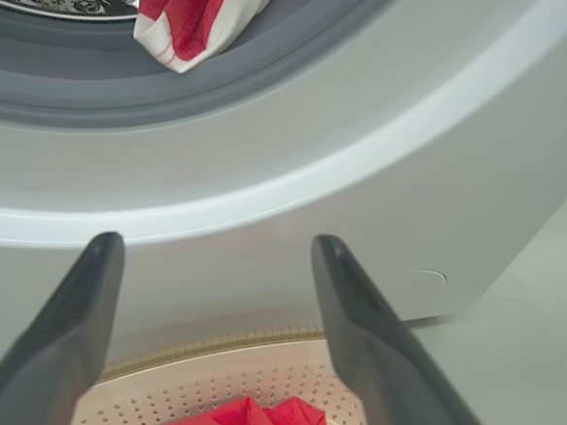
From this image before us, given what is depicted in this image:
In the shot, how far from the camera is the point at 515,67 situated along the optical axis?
0.22 metres

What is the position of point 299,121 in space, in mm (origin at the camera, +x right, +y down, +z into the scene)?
(8, -45, 240)

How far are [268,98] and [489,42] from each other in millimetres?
105

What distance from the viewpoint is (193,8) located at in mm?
198

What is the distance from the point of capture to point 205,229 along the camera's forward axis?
0.869 ft

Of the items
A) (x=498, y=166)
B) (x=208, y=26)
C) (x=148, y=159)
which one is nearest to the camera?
(x=208, y=26)

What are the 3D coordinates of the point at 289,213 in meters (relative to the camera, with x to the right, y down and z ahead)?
(0.003, 0.001, 0.270)

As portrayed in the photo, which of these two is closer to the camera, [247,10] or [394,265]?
[247,10]

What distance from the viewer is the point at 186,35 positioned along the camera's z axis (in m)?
0.20

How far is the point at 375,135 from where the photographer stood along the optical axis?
0.25 m

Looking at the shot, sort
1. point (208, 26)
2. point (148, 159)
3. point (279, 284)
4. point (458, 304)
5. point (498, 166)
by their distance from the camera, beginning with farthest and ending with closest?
point (458, 304) > point (279, 284) > point (498, 166) > point (148, 159) > point (208, 26)

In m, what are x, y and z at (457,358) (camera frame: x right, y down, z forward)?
(0.158, 0.133, 0.462)

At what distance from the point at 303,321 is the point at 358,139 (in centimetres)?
19.9

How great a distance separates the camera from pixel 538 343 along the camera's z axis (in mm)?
481

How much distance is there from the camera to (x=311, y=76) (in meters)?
0.22

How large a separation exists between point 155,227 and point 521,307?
0.40m

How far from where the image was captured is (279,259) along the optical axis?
310 millimetres

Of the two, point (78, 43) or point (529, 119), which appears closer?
point (78, 43)

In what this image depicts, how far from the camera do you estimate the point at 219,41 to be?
0.20 meters

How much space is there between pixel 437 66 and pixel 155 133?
0.14 metres

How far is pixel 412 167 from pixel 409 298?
0.19m

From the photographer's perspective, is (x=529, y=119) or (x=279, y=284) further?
(x=279, y=284)

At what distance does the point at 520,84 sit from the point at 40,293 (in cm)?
28.7
